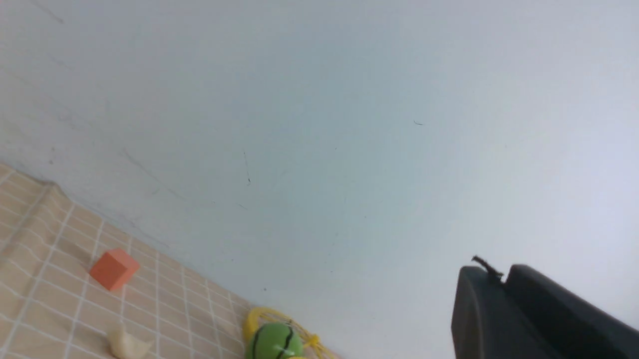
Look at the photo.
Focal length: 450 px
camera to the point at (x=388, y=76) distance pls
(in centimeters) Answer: 74.6 cm.
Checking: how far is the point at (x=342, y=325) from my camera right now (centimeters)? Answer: The point at (x=342, y=325) sits about 91.0 cm away.
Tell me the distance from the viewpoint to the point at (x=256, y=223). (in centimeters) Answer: 78.7 cm, roughly.
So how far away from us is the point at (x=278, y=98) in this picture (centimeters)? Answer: 72.1 cm.
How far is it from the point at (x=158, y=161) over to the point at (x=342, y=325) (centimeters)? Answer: That's roughly 48.2 cm.
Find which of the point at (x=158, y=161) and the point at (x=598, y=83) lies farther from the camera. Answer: Looks like the point at (x=598, y=83).
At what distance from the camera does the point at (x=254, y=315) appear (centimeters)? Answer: Roughly 73.9 cm.
